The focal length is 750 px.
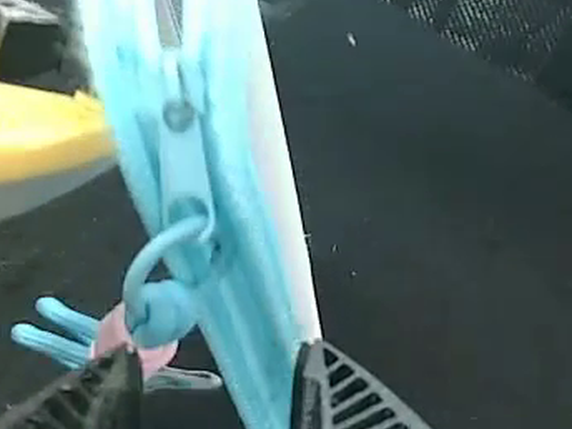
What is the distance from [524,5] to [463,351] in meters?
0.270

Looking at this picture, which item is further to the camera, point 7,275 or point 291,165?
point 291,165

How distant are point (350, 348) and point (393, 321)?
2.6 centimetres

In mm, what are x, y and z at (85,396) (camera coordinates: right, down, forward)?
(-31, 28, 112)

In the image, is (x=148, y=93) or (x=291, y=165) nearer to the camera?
(x=148, y=93)

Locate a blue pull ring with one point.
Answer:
(163, 263)

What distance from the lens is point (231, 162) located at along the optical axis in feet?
0.416

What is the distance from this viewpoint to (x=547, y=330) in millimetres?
344

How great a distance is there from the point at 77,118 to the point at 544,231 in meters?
0.304

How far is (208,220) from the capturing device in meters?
0.128

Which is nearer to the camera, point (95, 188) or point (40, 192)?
point (40, 192)

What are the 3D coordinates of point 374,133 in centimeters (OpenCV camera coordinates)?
(4.6, -4.2, 40.4)

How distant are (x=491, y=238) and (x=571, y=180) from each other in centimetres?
7.1

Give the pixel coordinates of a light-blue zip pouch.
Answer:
(245, 177)

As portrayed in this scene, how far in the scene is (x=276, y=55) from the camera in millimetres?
429

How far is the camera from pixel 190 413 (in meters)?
0.276

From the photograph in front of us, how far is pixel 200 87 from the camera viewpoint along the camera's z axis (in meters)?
0.121

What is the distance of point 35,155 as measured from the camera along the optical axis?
0.118m

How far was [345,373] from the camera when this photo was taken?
124 millimetres
